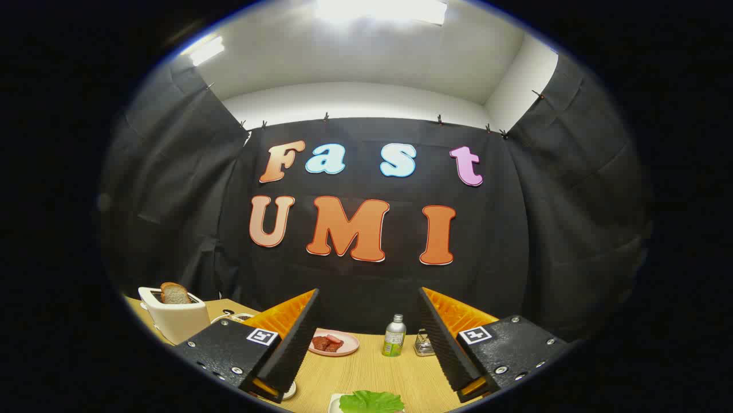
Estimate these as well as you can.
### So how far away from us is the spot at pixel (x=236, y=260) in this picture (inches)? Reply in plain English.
The depth is 34.5 in.

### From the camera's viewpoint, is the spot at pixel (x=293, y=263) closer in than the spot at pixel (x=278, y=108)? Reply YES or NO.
YES

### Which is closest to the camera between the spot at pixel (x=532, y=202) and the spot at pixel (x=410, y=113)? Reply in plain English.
That's the spot at pixel (x=532, y=202).

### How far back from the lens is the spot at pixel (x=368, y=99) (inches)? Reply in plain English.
65.4 in.

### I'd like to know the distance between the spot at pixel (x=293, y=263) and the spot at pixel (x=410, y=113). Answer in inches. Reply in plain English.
Roughly 70.6 in.

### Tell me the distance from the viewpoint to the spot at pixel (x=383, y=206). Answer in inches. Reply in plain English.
I'd say 35.0 in.

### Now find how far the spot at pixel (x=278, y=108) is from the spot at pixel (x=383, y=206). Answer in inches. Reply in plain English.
I'd say 73.9 in.

